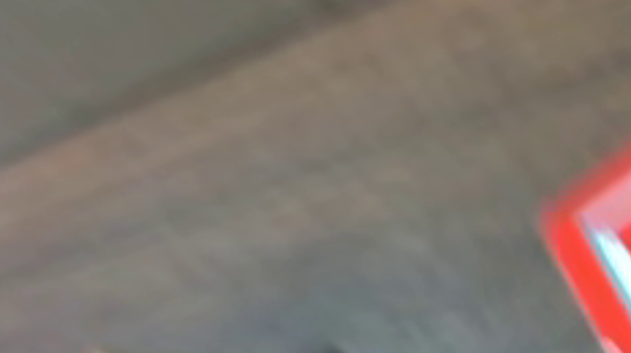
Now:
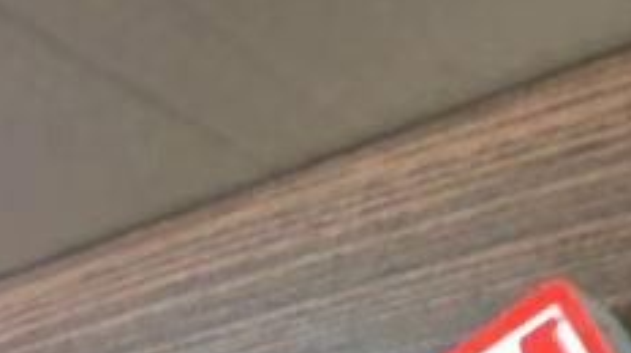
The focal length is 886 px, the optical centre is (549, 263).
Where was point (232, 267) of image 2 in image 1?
[273, 123]
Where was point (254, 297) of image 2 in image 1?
[299, 160]
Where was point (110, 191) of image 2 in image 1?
[120, 24]
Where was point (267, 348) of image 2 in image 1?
[315, 225]
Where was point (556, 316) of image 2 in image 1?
out of view
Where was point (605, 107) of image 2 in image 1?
out of view
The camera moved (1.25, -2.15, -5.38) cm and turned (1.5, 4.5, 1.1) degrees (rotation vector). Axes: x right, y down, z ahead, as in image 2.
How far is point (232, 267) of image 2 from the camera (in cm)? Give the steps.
Match in image 1: (273, 123)
Lens distortion: small
With the camera's turn undone = (273, 123) rotated by (-1.5, -4.5, -1.1) degrees = (193, 149)
Parallax in y = 149 - 267 = -118 px
Pixels from centre = 149 - 263 = -114 px
Depth = (focal length × move down - pixels from centre × move ahead) / parallax = (886 × (-2.15) - (-114) × (-5.38)) / (-118) = (-1904.9 - 613.32) / (-118) = -2518.22 / (-118) = 21.3 cm
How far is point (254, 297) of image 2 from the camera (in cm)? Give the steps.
Match in image 1: (299, 160)
Lens distortion: small
With the camera's turn undone = (299, 160) rotated by (-1.5, -4.5, -1.1) degrees = (221, 187)
Parallax in y = 187 - 297 = -110 px
Pixels from centre = 187 - 263 = -76 px
Depth = (focal length × move down - pixels from centre × move ahead) / parallax = (886 × (-2.15) - (-76) × (-5.38)) / (-110) = (-1904.9 - 408.88) / (-110) = -2313.78 / (-110) = 21.0 cm
